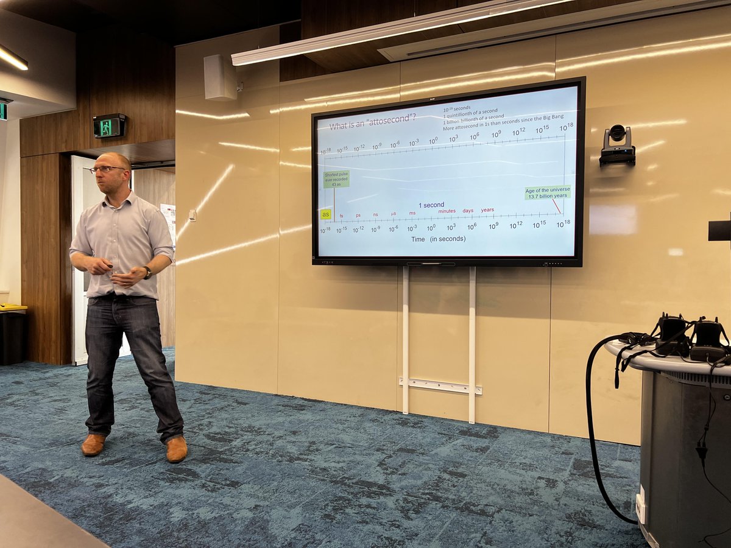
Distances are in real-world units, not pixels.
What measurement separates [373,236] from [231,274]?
4.73 feet

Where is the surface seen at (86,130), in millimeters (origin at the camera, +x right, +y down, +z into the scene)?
(-2732, -1406, 4996)

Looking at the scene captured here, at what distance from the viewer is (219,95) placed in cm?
403

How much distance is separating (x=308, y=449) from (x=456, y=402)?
1109 millimetres

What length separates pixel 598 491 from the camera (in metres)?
2.32

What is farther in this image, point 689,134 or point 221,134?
point 221,134

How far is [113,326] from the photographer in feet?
9.04

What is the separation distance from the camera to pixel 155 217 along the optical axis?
2818mm

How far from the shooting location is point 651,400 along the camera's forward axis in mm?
1779

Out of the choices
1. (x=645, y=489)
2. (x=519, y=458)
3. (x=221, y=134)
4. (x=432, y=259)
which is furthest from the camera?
(x=221, y=134)

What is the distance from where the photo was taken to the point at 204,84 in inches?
168

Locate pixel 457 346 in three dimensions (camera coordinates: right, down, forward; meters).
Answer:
(0.62, 0.48, 3.42)

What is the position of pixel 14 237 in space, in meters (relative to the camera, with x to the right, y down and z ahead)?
(-3.81, -0.39, 5.52)

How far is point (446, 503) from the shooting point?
2.20 metres

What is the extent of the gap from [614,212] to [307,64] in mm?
2441

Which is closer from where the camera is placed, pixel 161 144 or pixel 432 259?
pixel 432 259

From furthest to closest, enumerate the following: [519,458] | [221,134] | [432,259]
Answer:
[221,134] → [432,259] → [519,458]

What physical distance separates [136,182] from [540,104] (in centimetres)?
460

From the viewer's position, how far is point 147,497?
223 centimetres

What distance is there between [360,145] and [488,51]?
3.33 feet

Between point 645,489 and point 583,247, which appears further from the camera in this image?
point 583,247

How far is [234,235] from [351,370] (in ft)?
4.91

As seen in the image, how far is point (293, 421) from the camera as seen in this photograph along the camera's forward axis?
11.0 feet
